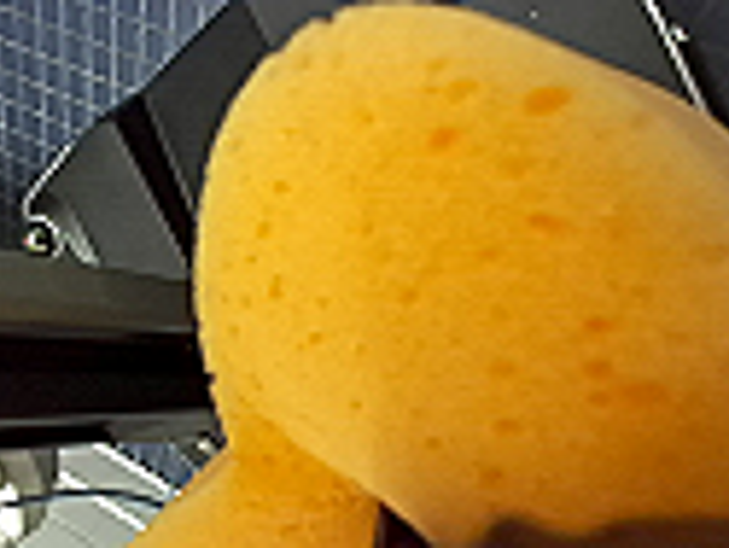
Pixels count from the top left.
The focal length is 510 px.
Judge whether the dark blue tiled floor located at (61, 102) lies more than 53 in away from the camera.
no
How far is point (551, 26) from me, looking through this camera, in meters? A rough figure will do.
0.31 m
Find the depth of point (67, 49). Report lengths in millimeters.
816 mm
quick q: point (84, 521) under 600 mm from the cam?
no
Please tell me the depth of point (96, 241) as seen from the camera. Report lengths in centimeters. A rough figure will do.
55 cm
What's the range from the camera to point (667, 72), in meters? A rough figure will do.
0.30 m
